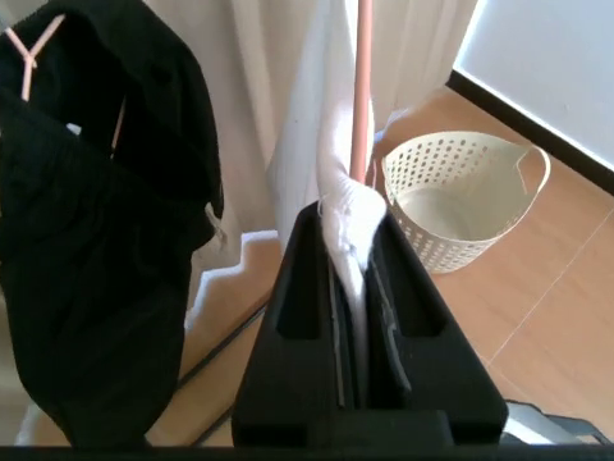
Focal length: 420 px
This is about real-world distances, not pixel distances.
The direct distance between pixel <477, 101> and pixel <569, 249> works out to 69 cm.
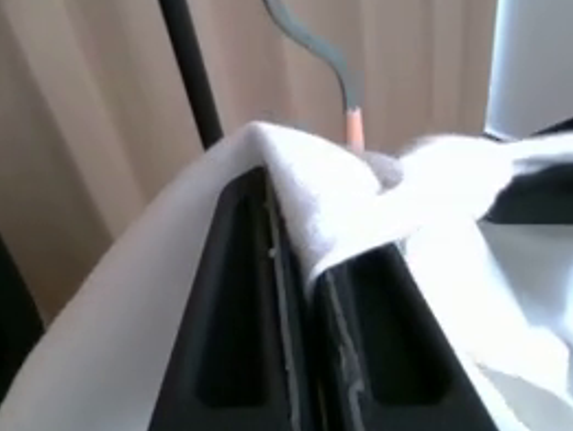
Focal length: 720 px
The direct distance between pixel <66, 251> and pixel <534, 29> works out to 108 cm.
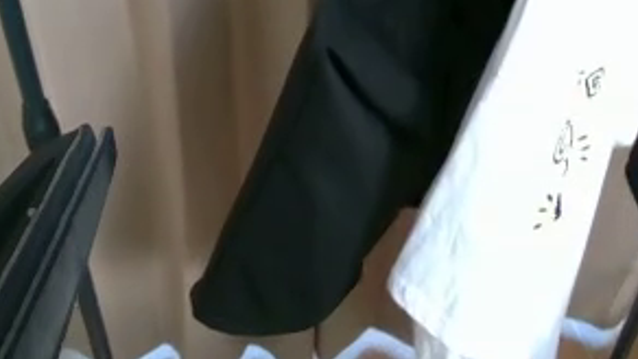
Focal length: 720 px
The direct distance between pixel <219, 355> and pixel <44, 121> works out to 83 cm.
